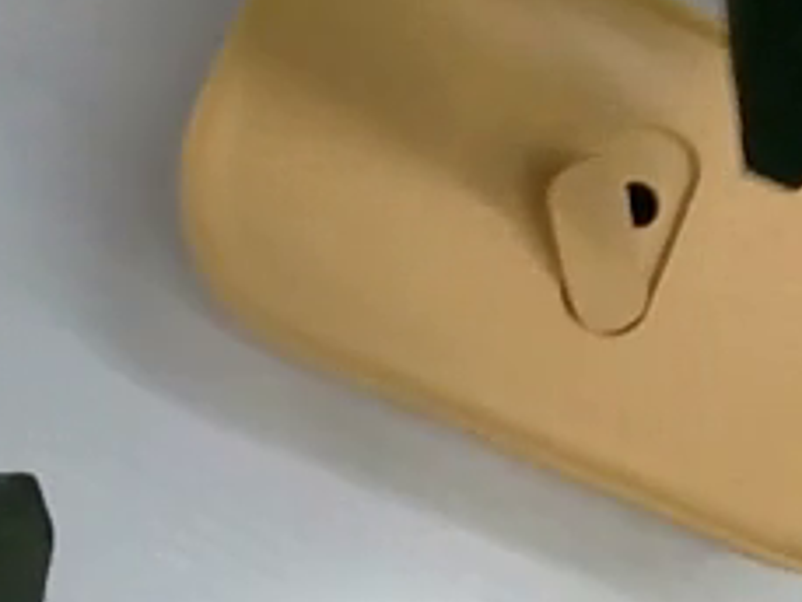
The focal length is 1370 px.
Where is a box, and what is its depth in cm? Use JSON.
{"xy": [604, 239], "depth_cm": 29.0}
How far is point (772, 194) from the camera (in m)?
0.30
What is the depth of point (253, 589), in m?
0.32
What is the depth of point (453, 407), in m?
0.28
